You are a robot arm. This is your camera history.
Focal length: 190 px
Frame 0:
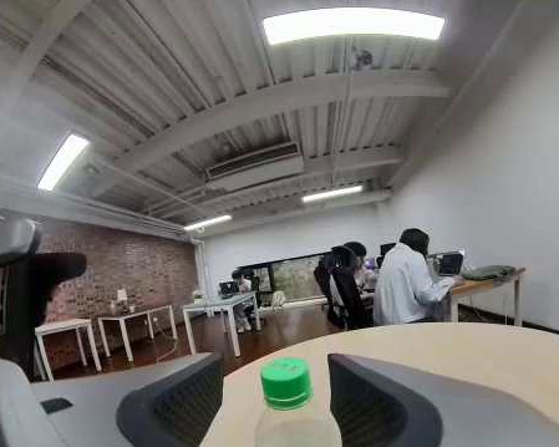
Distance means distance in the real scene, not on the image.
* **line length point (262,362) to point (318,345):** 226 millimetres
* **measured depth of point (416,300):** 928 millimetres
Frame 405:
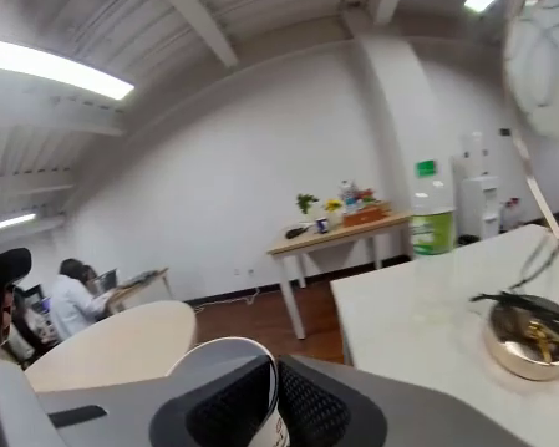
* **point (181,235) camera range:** 2369 millimetres
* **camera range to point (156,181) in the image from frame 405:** 2293 millimetres
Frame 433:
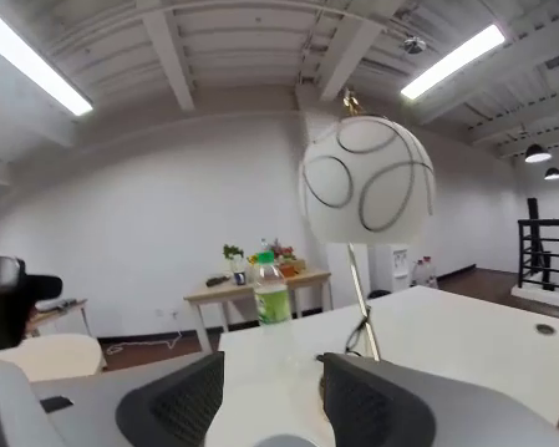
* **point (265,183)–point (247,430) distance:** 2276 millimetres
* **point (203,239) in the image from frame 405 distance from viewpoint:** 2339 millimetres
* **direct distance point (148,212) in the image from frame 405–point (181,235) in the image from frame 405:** 631 millimetres
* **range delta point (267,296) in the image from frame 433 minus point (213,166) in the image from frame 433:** -1885 millimetres
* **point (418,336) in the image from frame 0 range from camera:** 489 millimetres
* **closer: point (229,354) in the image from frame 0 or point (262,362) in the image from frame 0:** point (262,362) in the image from frame 0
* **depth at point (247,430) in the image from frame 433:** 173 millimetres
